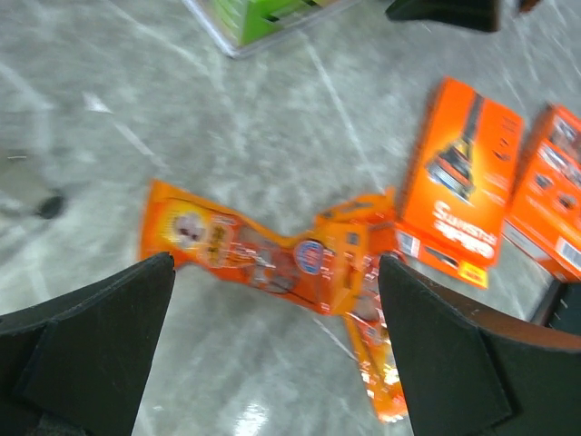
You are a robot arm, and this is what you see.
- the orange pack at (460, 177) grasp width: 4.0 in
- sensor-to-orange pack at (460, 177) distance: 13.3 in
